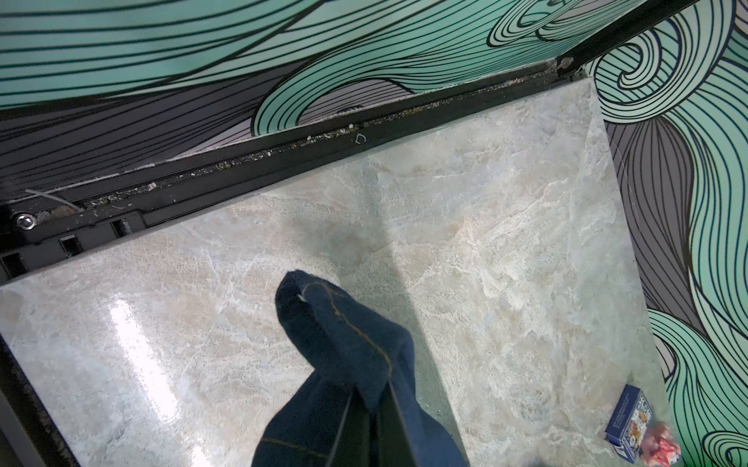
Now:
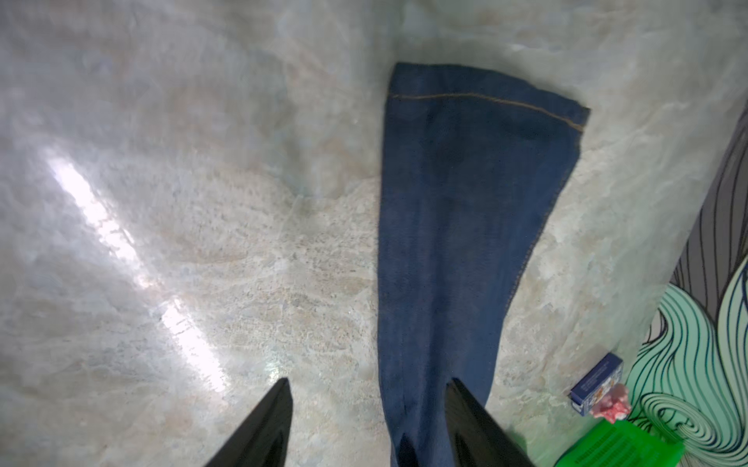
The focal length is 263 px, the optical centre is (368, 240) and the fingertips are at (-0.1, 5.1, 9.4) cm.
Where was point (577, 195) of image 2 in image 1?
[513, 245]
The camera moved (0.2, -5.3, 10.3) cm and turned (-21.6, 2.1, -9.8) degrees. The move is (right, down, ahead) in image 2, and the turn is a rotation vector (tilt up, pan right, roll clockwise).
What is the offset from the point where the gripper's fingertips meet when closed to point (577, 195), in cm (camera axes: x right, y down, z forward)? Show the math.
In image 1: (513, 245)
Lens distortion: small
Corrected for the turn = (513, 245) rotated by (21.6, -2.1, 9.8) degrees = (513, 169)
Disparity in x = 513 - 577 = -64 px
Pixels from centre = 513 - 368 = 145 px
Depth = (focal length * move right - pixels from centre * move ahead) / disparity = (263 * 0.2 - 145 * 10.3) / (-64) = (52.6 - 1493.5) / (-64) = -1440.9 / (-64) = 22.5 cm
Right of the camera ~ 18.0 cm
Down from the camera ~ -3.6 cm
Offset = (right, down, depth) - fingertips = (18.0, -3.6, 22.5) - (-0.1, 5.1, 9.4) = (18.1, -8.7, 13.1) cm
If I closed now, would that point be between the fingertips? no
